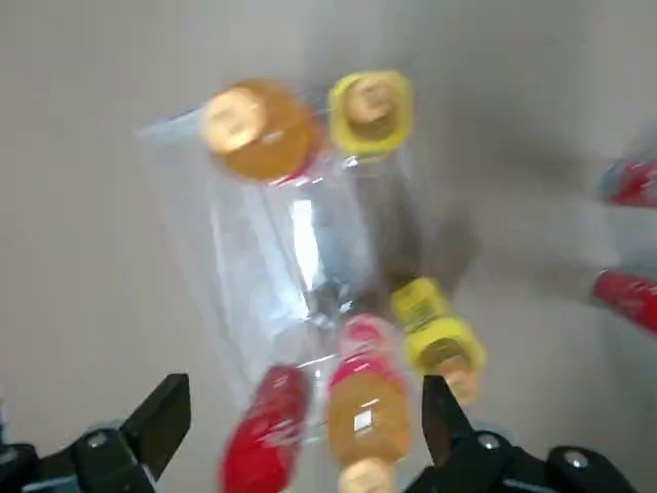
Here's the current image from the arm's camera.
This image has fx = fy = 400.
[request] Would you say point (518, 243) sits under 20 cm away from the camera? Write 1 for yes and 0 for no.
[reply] 0
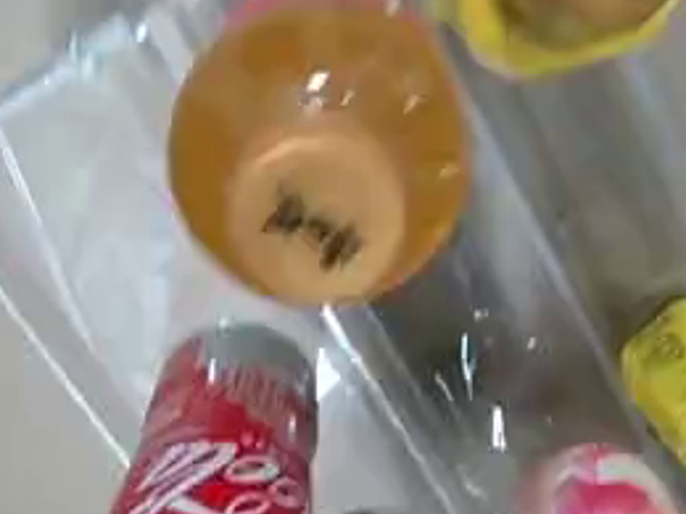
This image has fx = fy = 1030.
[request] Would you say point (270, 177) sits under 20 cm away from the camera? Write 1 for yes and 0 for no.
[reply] 1
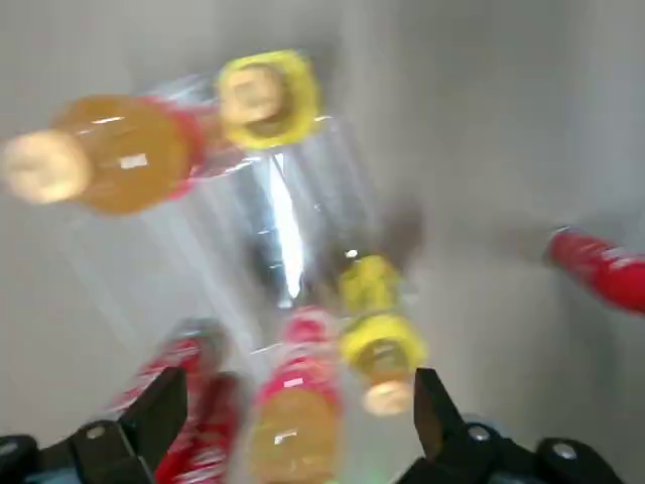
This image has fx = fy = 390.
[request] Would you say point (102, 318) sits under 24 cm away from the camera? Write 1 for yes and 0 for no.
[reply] 0
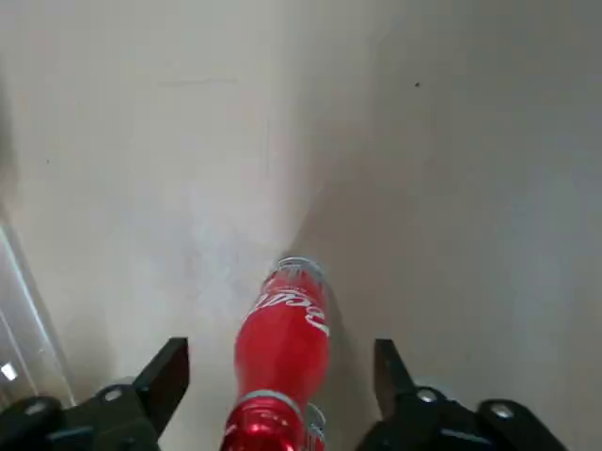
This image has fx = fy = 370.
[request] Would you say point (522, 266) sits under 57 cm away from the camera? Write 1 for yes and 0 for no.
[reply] 1
